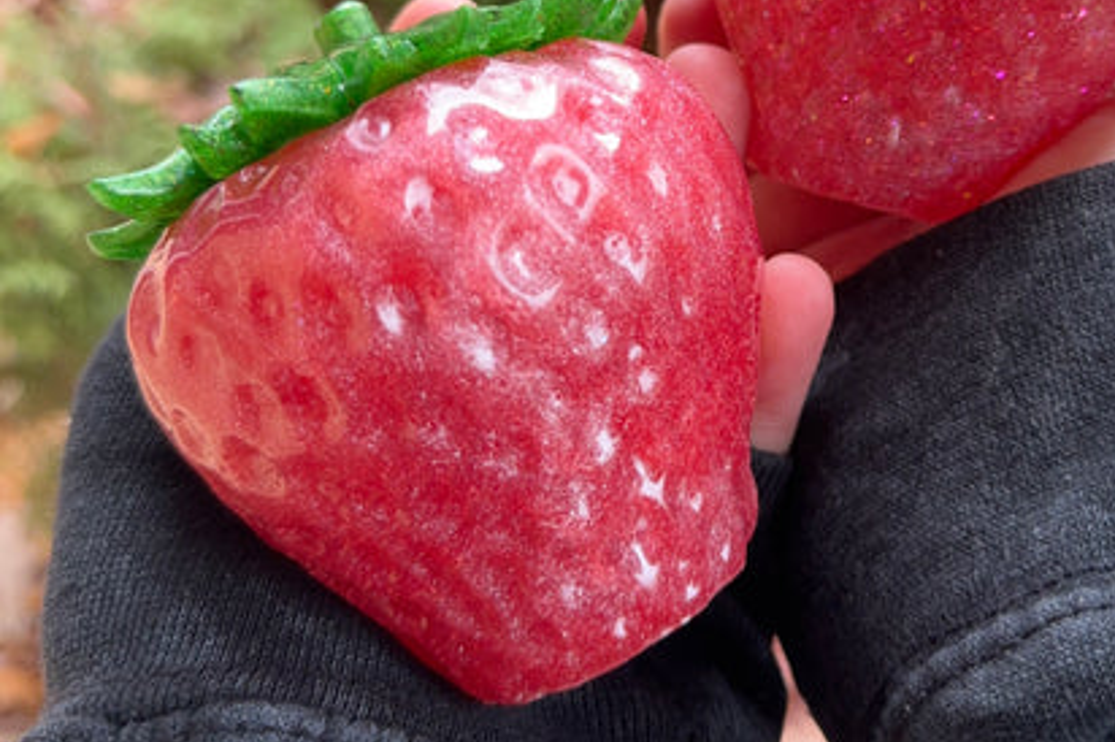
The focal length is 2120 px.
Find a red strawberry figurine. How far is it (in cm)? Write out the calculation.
Position in the image: (466, 329)
Edge pixels: (320, 36), (640, 648)
Span in the image = √((640 − 320)² + (648 − 36)²) = 691 px
Actual span ≈ 8.0 cm
Distance = focal length × actual span / span in the image = 2120 × 8.0 / 691 = 24.5 cm
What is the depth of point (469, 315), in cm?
24.0
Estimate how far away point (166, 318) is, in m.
0.246
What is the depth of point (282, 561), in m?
0.267
